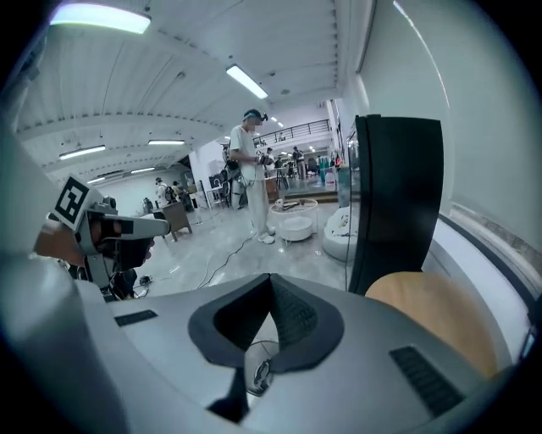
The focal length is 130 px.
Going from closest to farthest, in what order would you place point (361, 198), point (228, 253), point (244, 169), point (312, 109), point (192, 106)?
1. point (361, 198)
2. point (244, 169)
3. point (228, 253)
4. point (192, 106)
5. point (312, 109)

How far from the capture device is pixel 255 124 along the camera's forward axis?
1.320 m

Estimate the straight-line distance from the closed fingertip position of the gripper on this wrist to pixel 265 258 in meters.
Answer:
1.365

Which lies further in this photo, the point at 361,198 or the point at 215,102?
the point at 215,102

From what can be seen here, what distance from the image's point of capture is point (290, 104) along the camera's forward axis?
2794mm

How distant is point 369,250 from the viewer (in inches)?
20.27

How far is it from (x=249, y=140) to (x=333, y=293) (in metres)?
1.617

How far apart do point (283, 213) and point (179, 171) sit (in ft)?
20.625

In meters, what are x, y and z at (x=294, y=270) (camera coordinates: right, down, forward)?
(0.213, 0.525, 1.142)

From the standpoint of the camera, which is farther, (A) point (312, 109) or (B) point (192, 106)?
(A) point (312, 109)

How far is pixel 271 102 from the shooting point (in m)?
2.828

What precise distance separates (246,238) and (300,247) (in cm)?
86.6

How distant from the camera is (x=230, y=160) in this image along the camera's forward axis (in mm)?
1367

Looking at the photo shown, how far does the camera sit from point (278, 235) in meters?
1.879

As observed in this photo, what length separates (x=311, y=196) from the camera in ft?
10.662

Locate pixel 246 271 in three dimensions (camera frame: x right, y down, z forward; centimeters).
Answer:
(-26.1, 58.3, 124.4)

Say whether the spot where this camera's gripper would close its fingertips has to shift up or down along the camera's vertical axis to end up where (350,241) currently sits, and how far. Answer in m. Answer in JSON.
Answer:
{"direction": "down", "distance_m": 0.136}

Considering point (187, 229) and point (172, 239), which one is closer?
point (172, 239)

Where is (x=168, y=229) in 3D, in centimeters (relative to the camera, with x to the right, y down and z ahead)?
(-16.9, 2.4, 17.9)

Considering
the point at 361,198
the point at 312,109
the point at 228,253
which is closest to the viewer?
the point at 361,198

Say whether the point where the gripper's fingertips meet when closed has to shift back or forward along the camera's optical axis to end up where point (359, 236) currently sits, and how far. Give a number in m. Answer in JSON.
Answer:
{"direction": "forward", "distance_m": 0.417}

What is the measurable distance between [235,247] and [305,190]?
2.690 m

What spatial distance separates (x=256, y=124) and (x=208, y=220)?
2804 mm

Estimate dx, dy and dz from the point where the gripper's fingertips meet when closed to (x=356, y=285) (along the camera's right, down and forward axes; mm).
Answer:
(498, 352, 500)

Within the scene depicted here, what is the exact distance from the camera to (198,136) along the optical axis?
3796 mm

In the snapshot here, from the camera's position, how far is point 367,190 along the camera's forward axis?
0.446 meters

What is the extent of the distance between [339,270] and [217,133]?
16.868 feet
